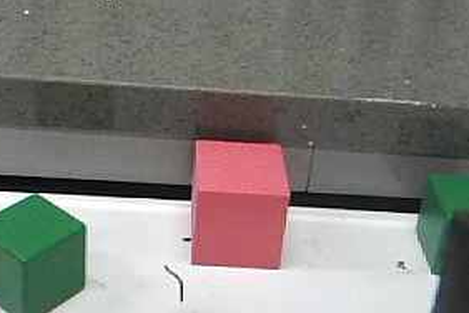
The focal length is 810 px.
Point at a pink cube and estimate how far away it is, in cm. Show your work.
Position in the image: (241, 193)
Endpoints: (237, 265), (244, 143)
Span in the image = √((244 − 237)² + (265 − 143)²) = 122 px
Real span ≈ 8.1 cm
Distance = focal length × real span / span in the image = 810 × 8.1 / 122 = 53.8 cm
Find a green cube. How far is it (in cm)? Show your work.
Position in the image: (30, 243)
Endpoints: (8, 209), (57, 306)
Span in the image = √((57 − 8)² + (306 − 209)²) = 109 px
Real span ≈ 6.5 cm
Distance = focal length × real span / span in the image = 810 × 6.5 / 109 = 48.3 cm
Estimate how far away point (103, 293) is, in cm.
51.0
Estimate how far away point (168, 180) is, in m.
0.605
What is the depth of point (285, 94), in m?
0.563
